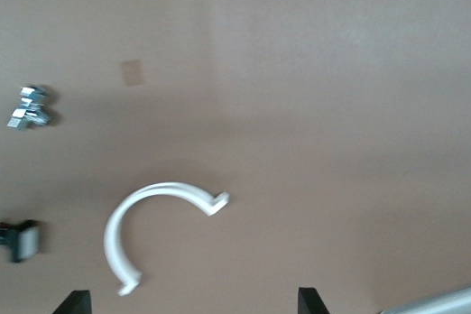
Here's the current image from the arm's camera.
- the white C-shaped clip z distance from camera (inches): 18.3
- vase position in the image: vase not found
